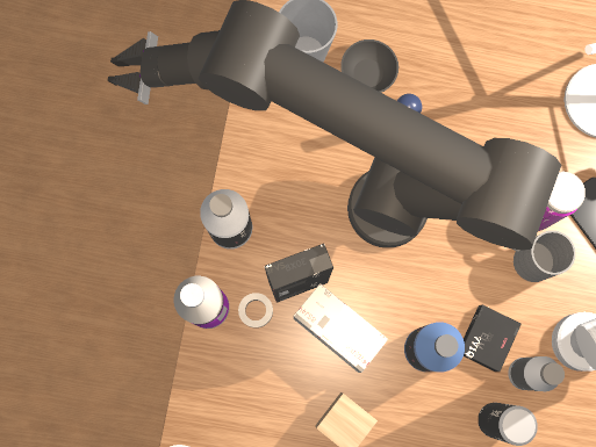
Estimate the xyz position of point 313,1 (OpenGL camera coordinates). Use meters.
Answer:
(0.023, 0.335, -1.199)

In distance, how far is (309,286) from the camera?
115.9 cm

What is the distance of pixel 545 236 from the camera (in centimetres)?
117.5

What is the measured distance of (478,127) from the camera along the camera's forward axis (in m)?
1.273

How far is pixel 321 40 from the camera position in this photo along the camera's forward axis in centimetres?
128.1

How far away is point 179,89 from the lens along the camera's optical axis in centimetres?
206.2

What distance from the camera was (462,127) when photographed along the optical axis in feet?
4.176

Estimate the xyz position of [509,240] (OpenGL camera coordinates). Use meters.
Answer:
(0.252, -0.021, -0.932)

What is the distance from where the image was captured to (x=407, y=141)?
93.0 centimetres

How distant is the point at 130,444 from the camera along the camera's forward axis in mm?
1898

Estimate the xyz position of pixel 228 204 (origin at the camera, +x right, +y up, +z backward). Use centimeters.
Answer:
(-9.4, 2.5, -107.1)

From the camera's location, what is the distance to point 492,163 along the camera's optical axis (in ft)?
3.004
